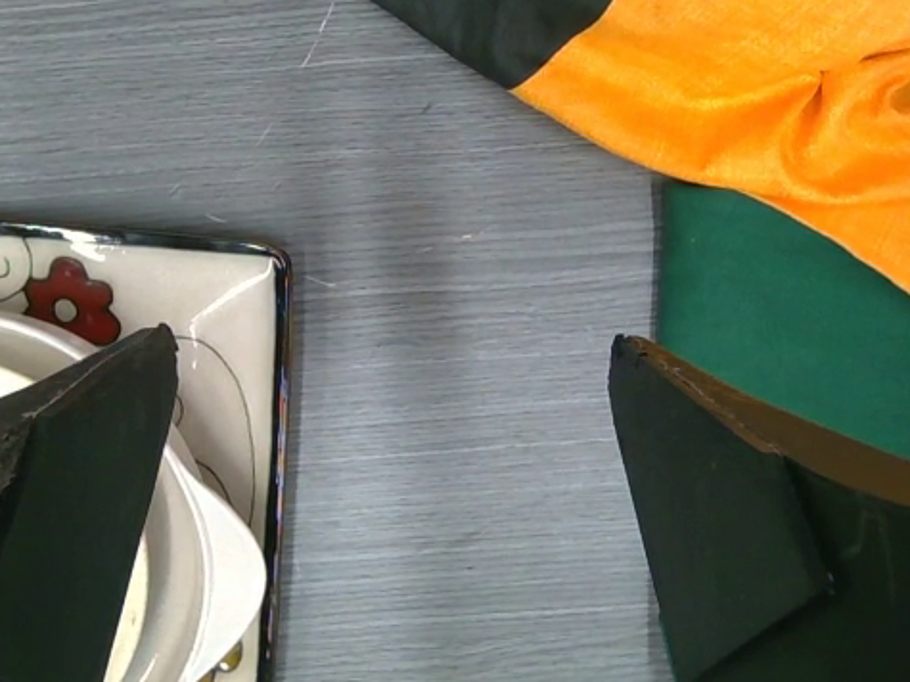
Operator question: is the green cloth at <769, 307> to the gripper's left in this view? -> No
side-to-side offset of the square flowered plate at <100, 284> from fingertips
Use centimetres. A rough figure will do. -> Left: 11 cm
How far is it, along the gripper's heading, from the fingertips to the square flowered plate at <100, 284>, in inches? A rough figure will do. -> 3 in
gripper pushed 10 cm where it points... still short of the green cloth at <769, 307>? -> No
